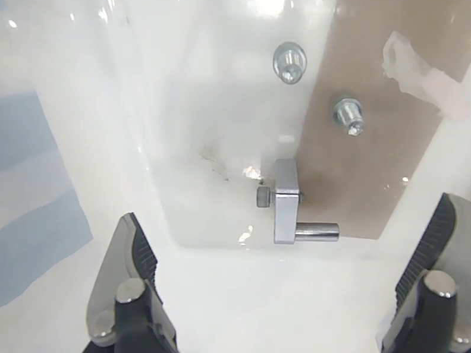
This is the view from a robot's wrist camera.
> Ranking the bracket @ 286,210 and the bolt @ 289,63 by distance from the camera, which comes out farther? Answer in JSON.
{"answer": "bracket"}
